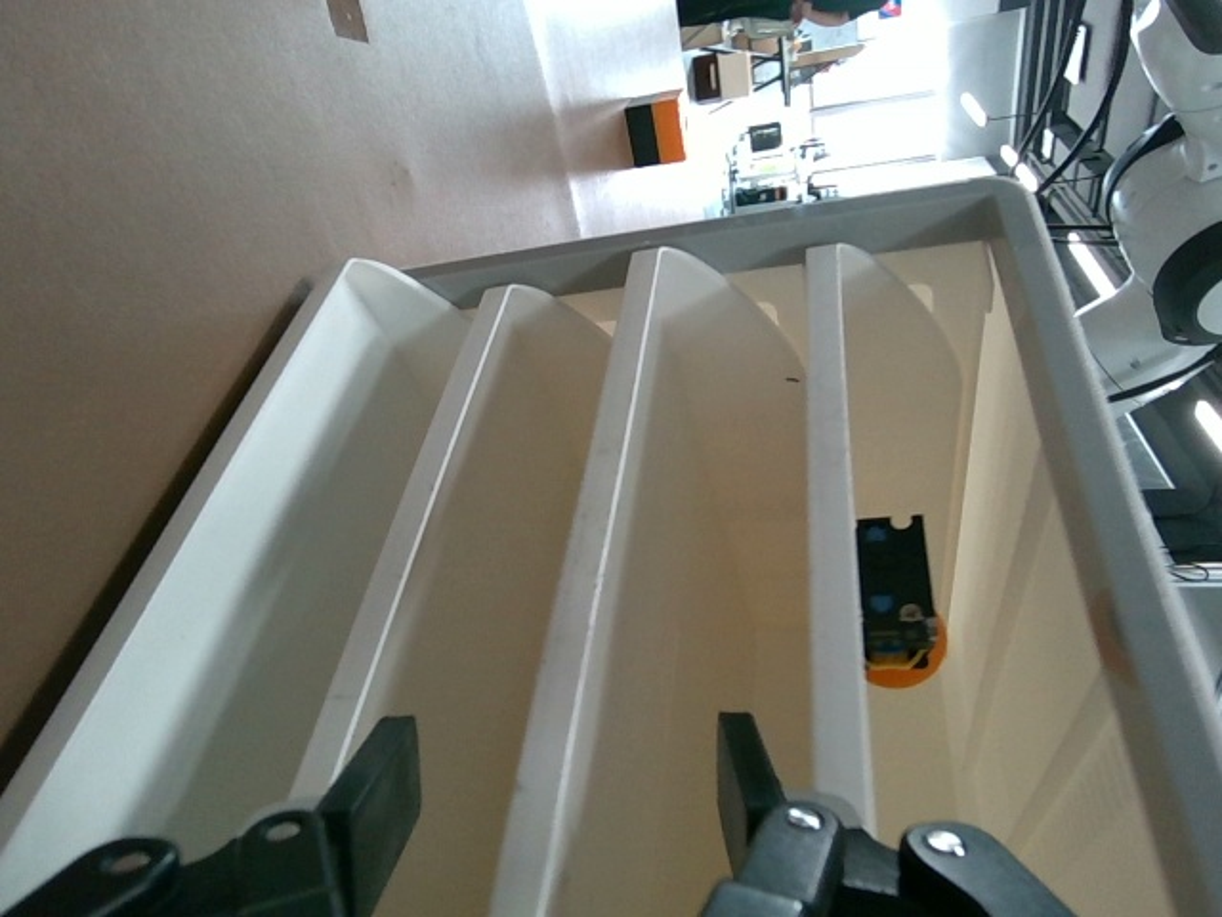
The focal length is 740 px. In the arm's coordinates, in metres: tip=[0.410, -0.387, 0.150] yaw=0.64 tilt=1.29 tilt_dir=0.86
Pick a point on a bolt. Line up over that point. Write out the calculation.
Bolt: at (944, 841)
Spot straight below the gripper: (114, 717)
Offset right in the image ≈ -0.044 m (measured parallel to the ground, though from here the point appears right of the landing spot)
Offset up in the image ≈ 0.001 m
Image right, in the arm's axes = (cos(yaw), sin(yaw)) = (cos(0.64), sin(0.64)) = (0.802, 0.597)
Image up, in the arm's axes = (-sin(yaw), cos(yaw)) = (-0.597, 0.802)
Move = offset right * image right + offset up * image up = -0.044 * (0.802, 0.597) + 0.001 * (-0.597, 0.802) = (-0.036, -0.025) m
Goal = tip + move = (0.410, -0.387) + (-0.036, -0.025) = (0.374, -0.412) m
Length of the move = sqrt((-0.036)^2 + (-0.025)^2) = 0.044 m
Lined up to begin with (within 0.02 m)? 0.044 >= 0.02, so no
